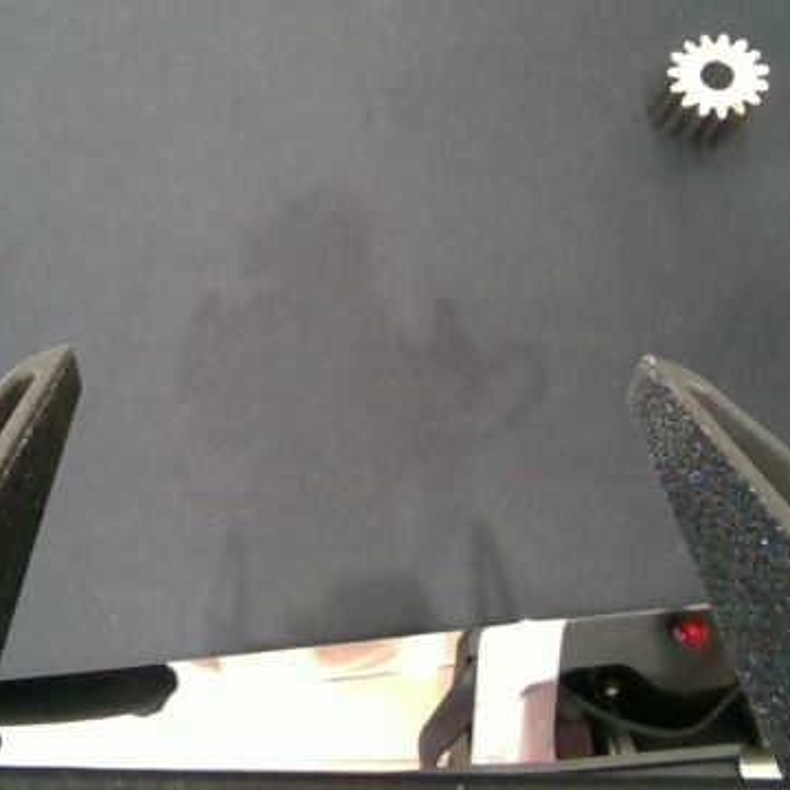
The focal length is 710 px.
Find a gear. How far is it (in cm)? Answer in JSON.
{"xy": [714, 86], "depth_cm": 33.0}
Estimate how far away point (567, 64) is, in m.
0.352
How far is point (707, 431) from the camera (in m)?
0.101
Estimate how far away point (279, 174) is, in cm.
35.2
